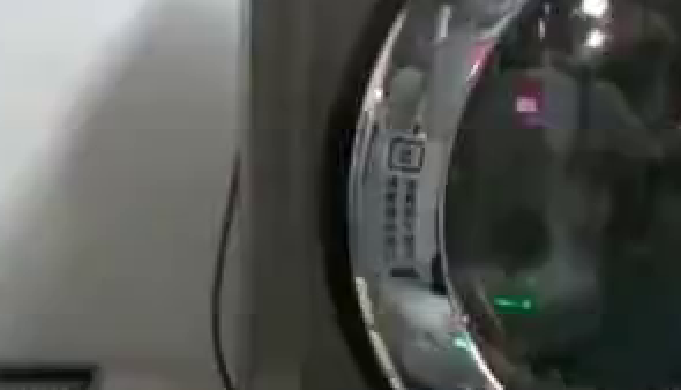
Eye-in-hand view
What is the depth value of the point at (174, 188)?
about 135.5 cm
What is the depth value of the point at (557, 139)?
about 62.8 cm
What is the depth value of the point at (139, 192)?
about 134.8 cm
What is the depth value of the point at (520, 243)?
about 63.4 cm
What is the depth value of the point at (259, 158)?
about 61.5 cm
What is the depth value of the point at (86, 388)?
about 114.1 cm
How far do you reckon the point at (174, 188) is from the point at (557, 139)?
about 86.8 cm
